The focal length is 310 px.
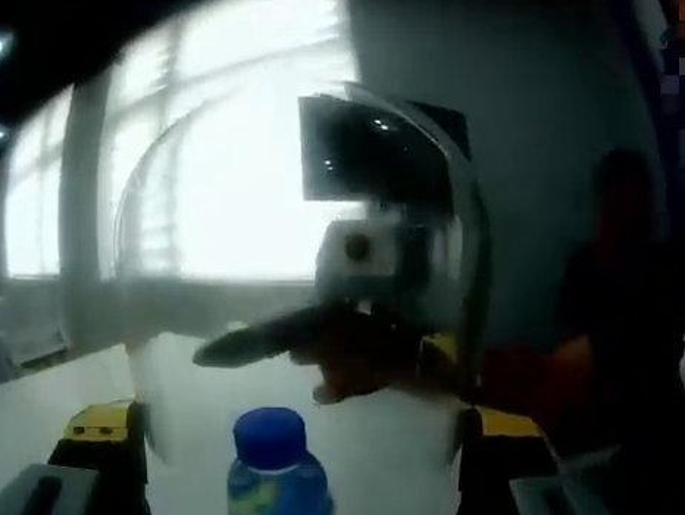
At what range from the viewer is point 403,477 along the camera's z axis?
0.36 metres

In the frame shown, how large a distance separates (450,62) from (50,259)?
3039 mm

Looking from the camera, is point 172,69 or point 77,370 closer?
point 77,370

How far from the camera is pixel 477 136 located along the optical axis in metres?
1.14

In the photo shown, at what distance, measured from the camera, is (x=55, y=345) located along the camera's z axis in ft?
4.25

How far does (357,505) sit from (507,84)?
1.51 meters

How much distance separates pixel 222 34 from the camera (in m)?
1.40

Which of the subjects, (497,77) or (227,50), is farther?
(227,50)

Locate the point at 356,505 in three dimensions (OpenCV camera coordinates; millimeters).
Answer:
(29, 319, 312)

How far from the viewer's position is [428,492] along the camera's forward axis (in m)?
0.32

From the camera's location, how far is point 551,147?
103.8cm

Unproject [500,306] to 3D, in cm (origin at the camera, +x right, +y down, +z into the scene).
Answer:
(62.5, 18.1, 110.5)

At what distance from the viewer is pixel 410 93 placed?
1.21 meters

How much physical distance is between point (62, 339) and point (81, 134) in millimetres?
1559

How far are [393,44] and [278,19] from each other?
66.5cm

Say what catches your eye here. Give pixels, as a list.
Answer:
- bottle [280, 509]
- white table [3, 433]

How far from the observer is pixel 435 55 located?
1.17 m

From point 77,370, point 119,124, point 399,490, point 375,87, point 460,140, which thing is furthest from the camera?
point 119,124
